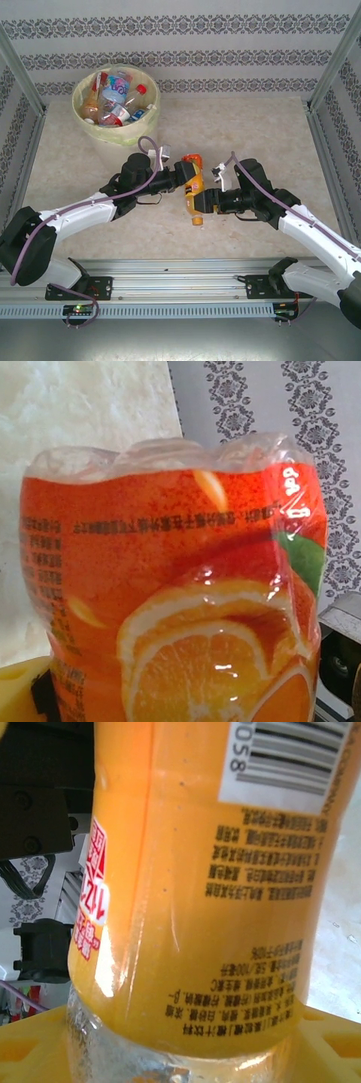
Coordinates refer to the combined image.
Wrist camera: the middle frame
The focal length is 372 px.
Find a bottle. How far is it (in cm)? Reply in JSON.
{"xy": [178, 596], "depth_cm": 6.8}
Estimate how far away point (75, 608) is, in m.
0.07
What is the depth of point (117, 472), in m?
0.07
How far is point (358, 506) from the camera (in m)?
0.61
